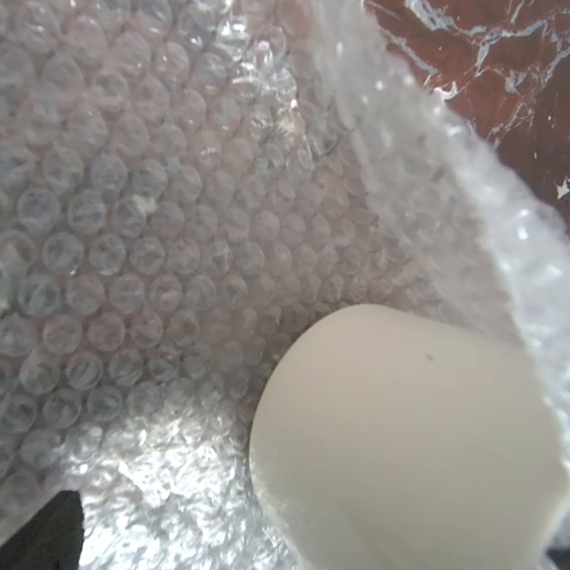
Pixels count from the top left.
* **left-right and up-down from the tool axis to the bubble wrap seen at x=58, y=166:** Left: 5 centimeters / up: 7 centimeters.
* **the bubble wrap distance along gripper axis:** 3 centimeters.
